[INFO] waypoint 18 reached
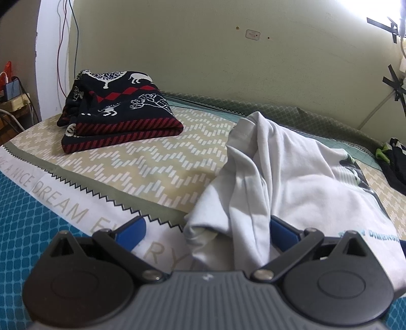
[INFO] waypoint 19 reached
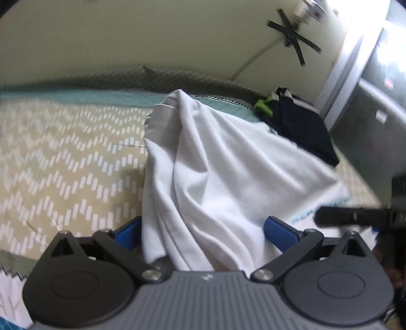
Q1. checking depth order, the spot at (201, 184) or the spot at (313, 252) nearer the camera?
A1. spot at (313, 252)

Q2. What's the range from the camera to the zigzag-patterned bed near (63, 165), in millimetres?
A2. 163

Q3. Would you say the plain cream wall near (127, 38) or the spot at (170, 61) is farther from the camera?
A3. spot at (170, 61)

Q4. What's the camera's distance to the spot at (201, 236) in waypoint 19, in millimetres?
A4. 102

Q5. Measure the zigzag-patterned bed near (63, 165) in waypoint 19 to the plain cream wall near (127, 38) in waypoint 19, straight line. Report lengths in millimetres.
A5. 310

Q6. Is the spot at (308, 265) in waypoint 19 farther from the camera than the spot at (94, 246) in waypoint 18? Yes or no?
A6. No

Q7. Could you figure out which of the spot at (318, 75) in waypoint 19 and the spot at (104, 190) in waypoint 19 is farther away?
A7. spot at (318, 75) in waypoint 19

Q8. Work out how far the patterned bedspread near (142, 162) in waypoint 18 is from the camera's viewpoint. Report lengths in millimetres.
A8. 226

